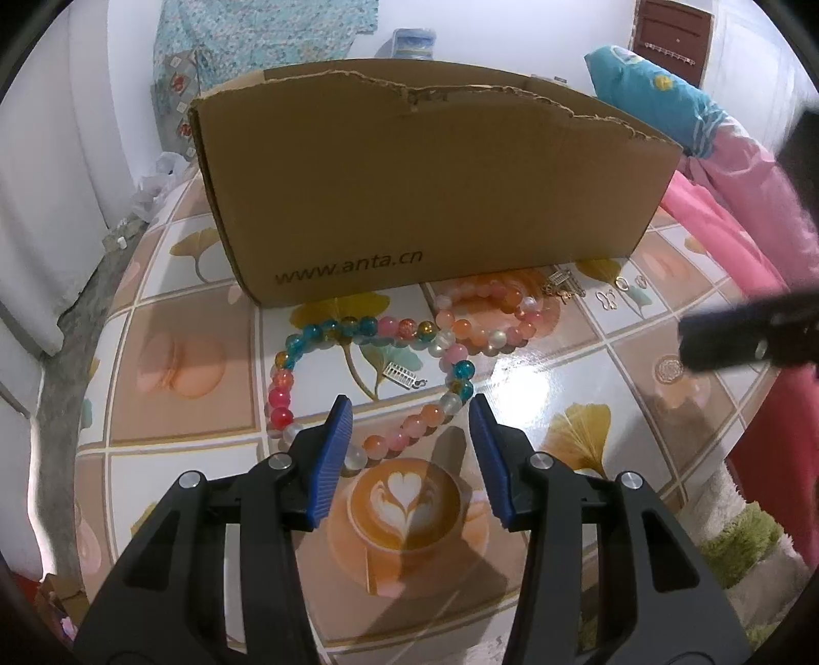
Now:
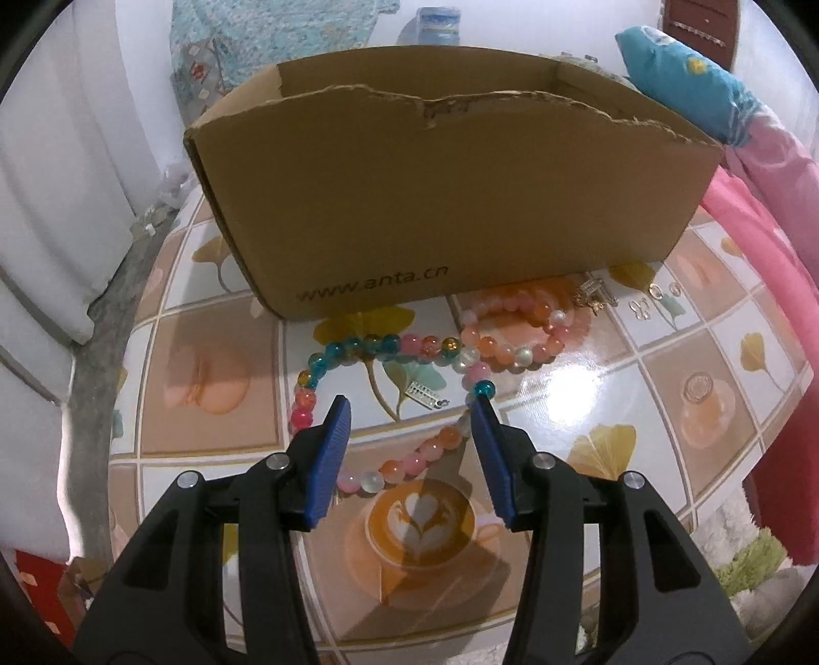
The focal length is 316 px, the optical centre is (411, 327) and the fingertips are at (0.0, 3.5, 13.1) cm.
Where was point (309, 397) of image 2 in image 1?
[286, 377]
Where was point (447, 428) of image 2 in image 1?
[429, 406]
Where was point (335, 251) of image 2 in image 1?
[317, 232]
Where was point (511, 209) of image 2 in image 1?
[483, 198]
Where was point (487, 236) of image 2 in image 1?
[461, 223]
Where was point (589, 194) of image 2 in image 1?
[555, 186]
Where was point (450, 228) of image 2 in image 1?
[426, 213]
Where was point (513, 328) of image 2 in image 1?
[486, 314]
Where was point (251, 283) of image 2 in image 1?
[233, 262]
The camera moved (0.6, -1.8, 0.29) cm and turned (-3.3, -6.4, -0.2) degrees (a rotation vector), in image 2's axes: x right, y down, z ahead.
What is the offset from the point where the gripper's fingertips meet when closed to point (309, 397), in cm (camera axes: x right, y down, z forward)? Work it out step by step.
In image 1: (286, 377)
Lens distortion: small
Corrected for the turn = (286, 377) rotated by (3.3, 6.4, 0.2) degrees = (326, 357)
Disparity in y = 357 - 397 = -40 px
Pixels from centre = 357 - 327 = 30 px
Depth = (focal length × move down - pixels from centre × move ahead) / disparity = (316 × (-1.8) - 30 × 0.29) / (-40) = (-568.8 - 8.7) / (-40) = -577.5 / (-40) = 14.4 cm
Right of the camera ≈ -4.9 cm
Down from the camera ≈ 3.4 cm
From the fingertips = (right, down, depth) - fingertips = (-4.9, 3.4, 14.4) - (0.0, 3.5, 13.1) = (-4.9, -0.1, 1.3) cm
Between the fingers? maybe
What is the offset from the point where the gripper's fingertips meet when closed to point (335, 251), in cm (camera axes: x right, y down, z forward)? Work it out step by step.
In image 1: (317, 232)
Lens distortion: small
Corrected for the turn = (317, 232) rotated by (3.3, 6.4, 0.2) degrees = (353, 214)
Disparity in y = 214 - 251 = -37 px
Pixels from centre = 214 - 327 = -113 px
Depth = (focal length × move down - pixels from centre × move ahead) / disparity = (316 × (-1.8) - (-113) × 0.29) / (-37) = (-568.8 - (-32.77)) / (-37) = -536.03 / (-37) = 14.5 cm
Right of the camera ≈ -3.6 cm
Down from the camera ≈ -3.6 cm
From the fingertips = (right, down, depth) - fingertips = (-3.6, -3.6, 14.5) - (0.0, 3.5, 13.1) = (-3.6, -7.1, 1.4) cm
Between the fingers? no
